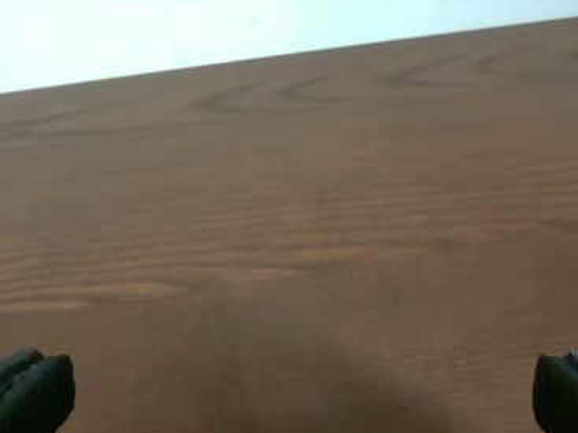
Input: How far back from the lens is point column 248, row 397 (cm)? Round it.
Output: ~27cm.
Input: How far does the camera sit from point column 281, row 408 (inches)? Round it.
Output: ~10in.
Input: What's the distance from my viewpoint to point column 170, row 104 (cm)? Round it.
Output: ~54cm.
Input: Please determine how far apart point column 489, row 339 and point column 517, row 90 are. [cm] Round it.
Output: ~31cm.
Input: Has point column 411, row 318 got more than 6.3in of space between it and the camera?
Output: Yes.
